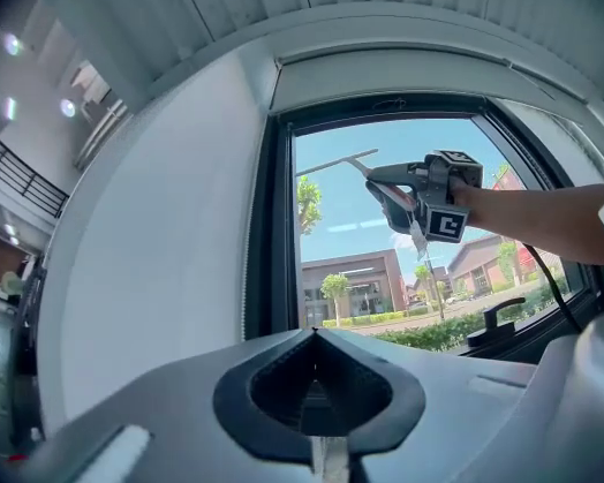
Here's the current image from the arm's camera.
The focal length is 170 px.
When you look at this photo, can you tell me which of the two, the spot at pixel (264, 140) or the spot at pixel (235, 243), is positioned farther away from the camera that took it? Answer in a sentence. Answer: Of the two, the spot at pixel (264, 140) and the spot at pixel (235, 243), the farther is the spot at pixel (264, 140).
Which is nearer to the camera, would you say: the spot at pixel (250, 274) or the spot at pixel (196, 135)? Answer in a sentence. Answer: Of the spot at pixel (196, 135) and the spot at pixel (250, 274), the one nearer the lens is the spot at pixel (196, 135).
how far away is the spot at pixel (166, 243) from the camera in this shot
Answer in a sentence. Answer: The estimated depth of the spot at pixel (166, 243) from the camera is 159 millimetres.
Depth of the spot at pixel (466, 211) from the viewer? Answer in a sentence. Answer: The depth of the spot at pixel (466, 211) is 157 millimetres.
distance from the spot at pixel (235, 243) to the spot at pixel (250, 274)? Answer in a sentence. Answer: In the real scene, the spot at pixel (235, 243) and the spot at pixel (250, 274) are separated by 58 millimetres, point to point.
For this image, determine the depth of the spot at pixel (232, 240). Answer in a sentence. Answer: From the viewpoint of this photo, the spot at pixel (232, 240) is 280 millimetres away.
